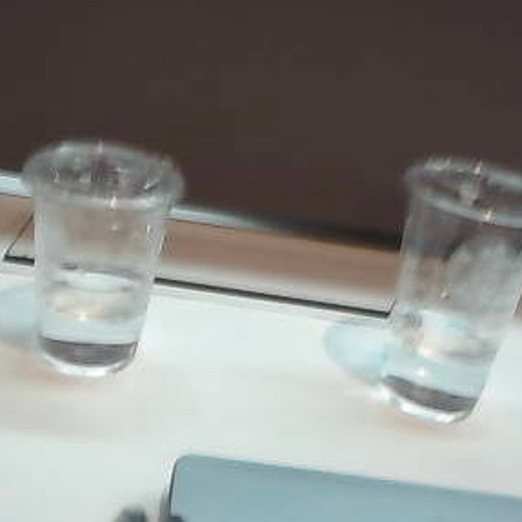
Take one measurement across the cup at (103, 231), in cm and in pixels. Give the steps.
Actual span ≈ 14.4 cm
Edge pixels: (103, 142), (103, 373)
Span in pixels = 373 - 142 = 231 px
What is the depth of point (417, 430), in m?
0.512
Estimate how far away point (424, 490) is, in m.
0.429
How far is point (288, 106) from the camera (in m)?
0.715
